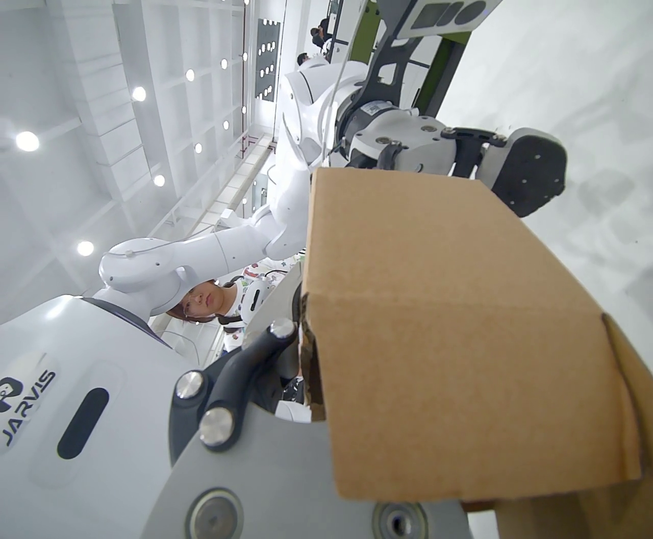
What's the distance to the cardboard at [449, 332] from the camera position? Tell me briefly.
Approximately 0.06 metres.
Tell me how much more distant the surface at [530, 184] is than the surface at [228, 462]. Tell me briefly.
Just about 0.10 metres.
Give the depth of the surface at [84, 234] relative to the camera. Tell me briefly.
3.72 metres from the camera.
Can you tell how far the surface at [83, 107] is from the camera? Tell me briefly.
Around 3.40 metres.
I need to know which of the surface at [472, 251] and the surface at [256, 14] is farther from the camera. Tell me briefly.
The surface at [256, 14], it's more distant.
